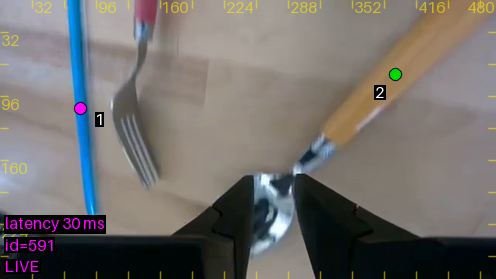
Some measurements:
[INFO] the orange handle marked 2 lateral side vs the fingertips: right
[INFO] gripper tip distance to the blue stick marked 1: 15.6 centimetres
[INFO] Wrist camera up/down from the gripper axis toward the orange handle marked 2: up
